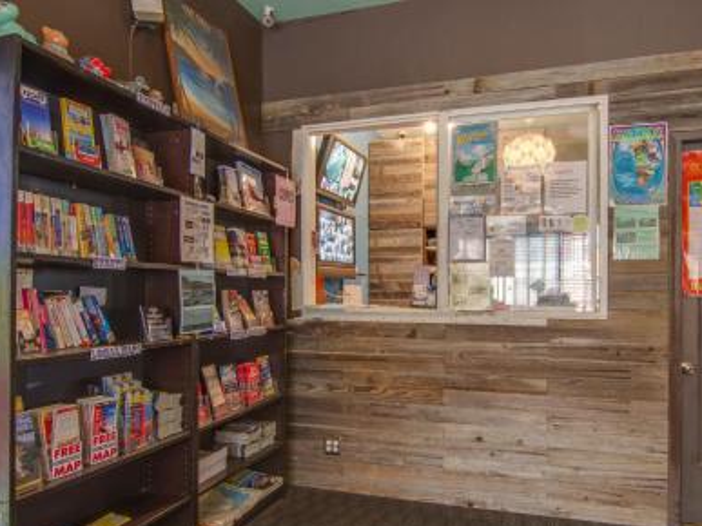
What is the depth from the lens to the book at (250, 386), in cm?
342.0
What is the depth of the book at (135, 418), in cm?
248.1
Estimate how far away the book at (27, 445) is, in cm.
196.9
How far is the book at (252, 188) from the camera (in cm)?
347.1
